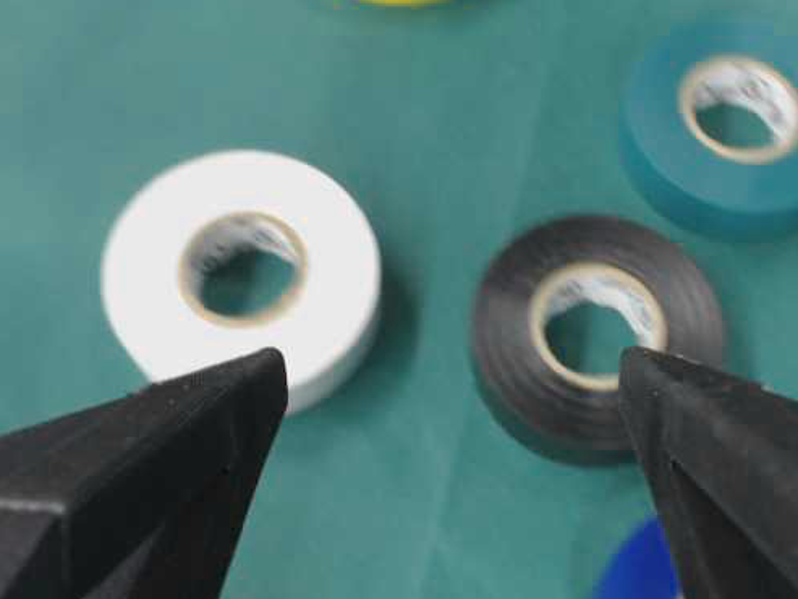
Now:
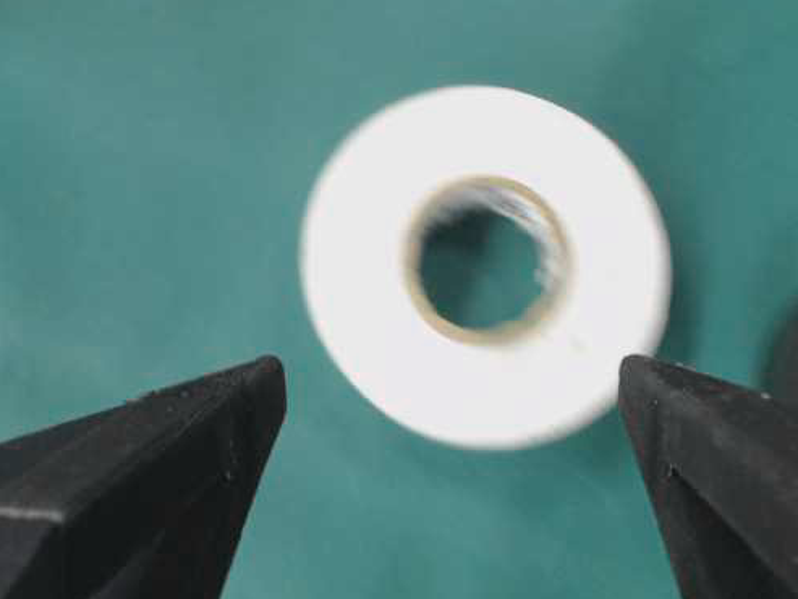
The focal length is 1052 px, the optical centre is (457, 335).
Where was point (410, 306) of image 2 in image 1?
[186, 307]
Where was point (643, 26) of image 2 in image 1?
[364, 116]
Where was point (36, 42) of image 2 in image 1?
out of view
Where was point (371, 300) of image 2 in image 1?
[158, 305]
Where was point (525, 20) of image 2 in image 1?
[276, 121]
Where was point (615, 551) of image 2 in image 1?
[374, 483]
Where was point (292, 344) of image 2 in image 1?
[109, 361]
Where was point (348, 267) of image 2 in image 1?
[140, 284]
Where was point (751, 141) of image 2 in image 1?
[451, 181]
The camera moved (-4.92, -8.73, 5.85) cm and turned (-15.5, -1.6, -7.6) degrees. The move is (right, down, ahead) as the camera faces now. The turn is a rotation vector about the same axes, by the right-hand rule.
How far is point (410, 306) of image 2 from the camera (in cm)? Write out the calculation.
Match in image 1: (186, 307)
Lens distortion: small
Corrected for the turn = (186, 307) rotated by (15.5, 1.6, 7.6) degrees = (230, -21)
Shift in y = -21 - 306 = -327 px
Pixels from centre = -21 - 335 = -356 px
Depth = (focal length · move down - pixels from centre · move ahead) / shift = (1052 · (-8.73) - (-356) · 5.85) / (-327) = (-9183.96 - (-2082.6)) / (-327) = -7101.36 / (-327) = 21.7 cm
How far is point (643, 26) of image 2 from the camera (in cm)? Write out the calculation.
Match in image 1: (364, 116)
Lens distortion: small
Corrected for the turn = (364, 116) rotated by (15.5, 1.6, 7.6) degrees = (439, -215)
Shift in y = -215 - 26 = -241 px
Pixels from centre = -215 - 335 = -550 px
Depth = (focal length · move down - pixels from centre · move ahead) / shift = (1052 · (-8.73) - (-550) · 5.85) / (-241) = (-9183.96 - (-3217.5)) / (-241) = -5966.46 / (-241) = 24.8 cm
